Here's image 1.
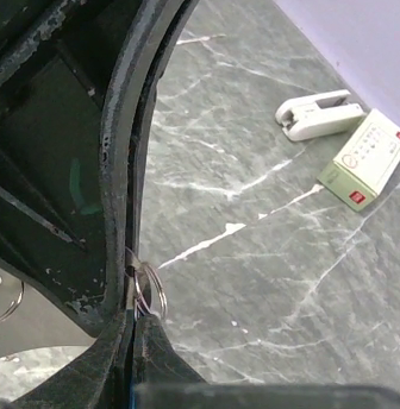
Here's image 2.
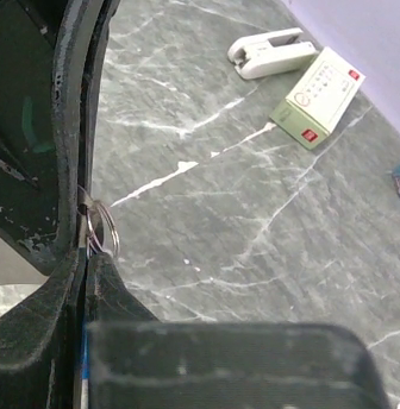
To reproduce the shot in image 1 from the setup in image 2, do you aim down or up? up
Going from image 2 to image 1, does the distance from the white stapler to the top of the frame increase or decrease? increase
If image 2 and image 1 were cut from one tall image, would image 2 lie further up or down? down
